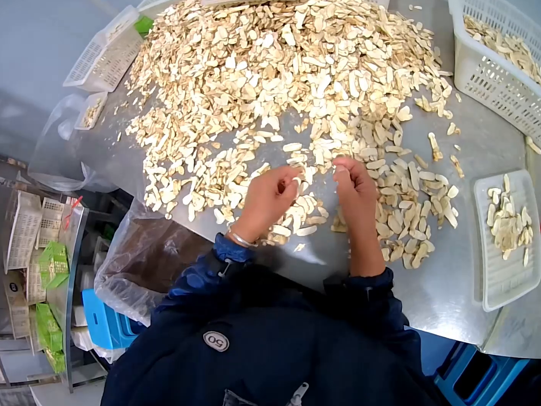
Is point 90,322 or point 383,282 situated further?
point 90,322

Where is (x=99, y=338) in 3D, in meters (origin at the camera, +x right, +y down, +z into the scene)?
(-1.017, 0.841, 0.950)

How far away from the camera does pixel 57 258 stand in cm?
88.7

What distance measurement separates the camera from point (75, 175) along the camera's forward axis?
47.51 inches

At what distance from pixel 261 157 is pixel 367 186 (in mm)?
250

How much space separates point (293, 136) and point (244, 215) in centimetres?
22.1

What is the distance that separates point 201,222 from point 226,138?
21.1 centimetres

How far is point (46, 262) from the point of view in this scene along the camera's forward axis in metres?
0.99

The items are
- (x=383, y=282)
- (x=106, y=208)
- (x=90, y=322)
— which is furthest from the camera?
(x=106, y=208)

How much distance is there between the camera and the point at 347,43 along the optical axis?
38.9cm

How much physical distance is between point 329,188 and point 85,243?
199.0 centimetres

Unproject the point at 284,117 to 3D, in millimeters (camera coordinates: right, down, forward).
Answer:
(35, -195, 511)

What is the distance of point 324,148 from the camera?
460 millimetres

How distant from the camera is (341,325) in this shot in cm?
27.3

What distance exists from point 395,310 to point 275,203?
26.5 cm

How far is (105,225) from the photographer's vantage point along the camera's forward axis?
176.9 cm

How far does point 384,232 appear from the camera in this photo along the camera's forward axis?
396mm

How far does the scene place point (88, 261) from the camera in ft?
4.82

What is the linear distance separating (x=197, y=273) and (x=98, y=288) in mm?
574

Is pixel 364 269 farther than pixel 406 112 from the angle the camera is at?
No

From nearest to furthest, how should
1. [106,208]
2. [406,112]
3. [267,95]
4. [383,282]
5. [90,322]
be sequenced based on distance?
[383,282] < [406,112] < [267,95] < [90,322] < [106,208]

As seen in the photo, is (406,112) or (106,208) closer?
(406,112)

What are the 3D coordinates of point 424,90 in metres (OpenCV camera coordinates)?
(0.375, -0.262, 0.420)
